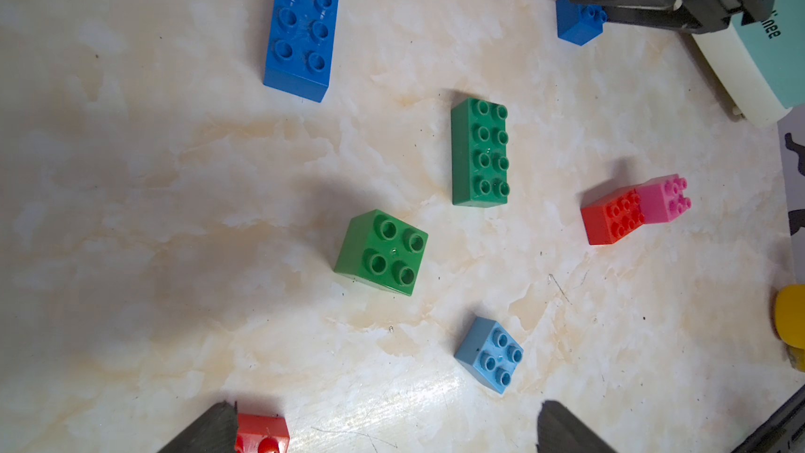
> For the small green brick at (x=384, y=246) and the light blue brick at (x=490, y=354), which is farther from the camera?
light blue brick
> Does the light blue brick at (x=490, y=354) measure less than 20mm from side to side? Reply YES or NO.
NO
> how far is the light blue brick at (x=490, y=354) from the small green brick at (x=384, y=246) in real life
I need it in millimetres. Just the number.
102
